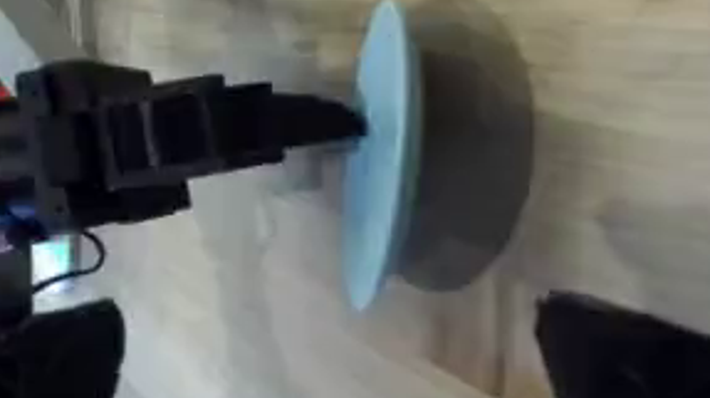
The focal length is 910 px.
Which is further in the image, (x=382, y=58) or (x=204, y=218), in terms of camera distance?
(x=204, y=218)

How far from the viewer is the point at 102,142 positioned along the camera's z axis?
353 millimetres

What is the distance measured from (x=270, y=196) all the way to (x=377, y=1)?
12.5cm

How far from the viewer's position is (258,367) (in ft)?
1.58

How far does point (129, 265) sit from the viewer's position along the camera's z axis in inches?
24.48

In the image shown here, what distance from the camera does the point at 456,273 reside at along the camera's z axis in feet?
1.14

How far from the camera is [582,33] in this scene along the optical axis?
29.2 centimetres

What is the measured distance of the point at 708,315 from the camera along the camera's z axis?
10.23 inches

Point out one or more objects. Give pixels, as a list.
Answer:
- plate (379,142)

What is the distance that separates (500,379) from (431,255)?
0.186 feet

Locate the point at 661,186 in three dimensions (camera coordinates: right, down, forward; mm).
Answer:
(90, -3, 270)

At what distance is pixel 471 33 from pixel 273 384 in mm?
225

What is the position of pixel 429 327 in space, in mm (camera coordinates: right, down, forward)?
(30, 52, 362)

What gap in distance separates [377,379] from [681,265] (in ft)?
0.54

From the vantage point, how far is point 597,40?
28.7 cm

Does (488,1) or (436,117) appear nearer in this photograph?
(488,1)

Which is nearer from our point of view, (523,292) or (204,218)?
(523,292)

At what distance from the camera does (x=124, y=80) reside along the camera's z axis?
37.8cm
